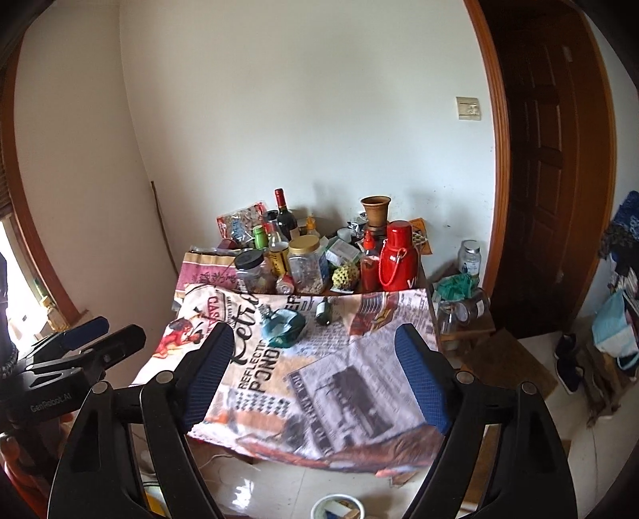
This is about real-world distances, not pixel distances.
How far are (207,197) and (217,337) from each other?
1.062m

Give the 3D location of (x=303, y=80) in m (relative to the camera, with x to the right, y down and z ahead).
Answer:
(-0.030, -0.637, 0.684)

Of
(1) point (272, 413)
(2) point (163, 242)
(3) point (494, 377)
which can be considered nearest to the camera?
(1) point (272, 413)

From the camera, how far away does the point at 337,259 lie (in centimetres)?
77.8

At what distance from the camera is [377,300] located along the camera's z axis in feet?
2.115

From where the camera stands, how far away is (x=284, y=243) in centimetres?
79.0

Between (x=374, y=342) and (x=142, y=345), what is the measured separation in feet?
1.599

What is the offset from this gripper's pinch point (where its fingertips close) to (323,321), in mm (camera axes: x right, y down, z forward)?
(26, 106, 472)

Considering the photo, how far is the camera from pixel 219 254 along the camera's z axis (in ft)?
2.811

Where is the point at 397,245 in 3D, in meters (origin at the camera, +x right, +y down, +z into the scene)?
(0.206, -0.045, 0.569)

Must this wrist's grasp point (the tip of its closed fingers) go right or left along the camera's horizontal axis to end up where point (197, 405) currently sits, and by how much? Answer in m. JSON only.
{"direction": "left", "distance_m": 0.043}

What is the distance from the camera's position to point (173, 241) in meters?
1.175

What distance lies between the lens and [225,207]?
1019 millimetres

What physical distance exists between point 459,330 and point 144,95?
1739mm

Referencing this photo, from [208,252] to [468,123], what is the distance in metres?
1.058

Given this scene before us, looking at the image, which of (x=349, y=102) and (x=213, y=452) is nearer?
(x=349, y=102)

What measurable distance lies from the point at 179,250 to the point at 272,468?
1.205 metres

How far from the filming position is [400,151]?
0.754 m

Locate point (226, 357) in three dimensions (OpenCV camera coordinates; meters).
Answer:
(-0.040, 0.043, 0.103)

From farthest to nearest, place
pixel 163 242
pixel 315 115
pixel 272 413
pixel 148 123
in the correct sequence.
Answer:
pixel 163 242 > pixel 148 123 > pixel 315 115 > pixel 272 413

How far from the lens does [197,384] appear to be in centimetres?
7.5

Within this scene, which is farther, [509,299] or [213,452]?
[509,299]

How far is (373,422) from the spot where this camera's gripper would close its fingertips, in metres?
0.354

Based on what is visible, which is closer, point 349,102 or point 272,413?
point 272,413

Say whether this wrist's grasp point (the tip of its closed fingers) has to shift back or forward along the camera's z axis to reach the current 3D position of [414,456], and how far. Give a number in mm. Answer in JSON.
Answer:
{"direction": "forward", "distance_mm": 154}

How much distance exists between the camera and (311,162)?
2.787 ft

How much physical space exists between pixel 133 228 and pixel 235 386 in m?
0.942
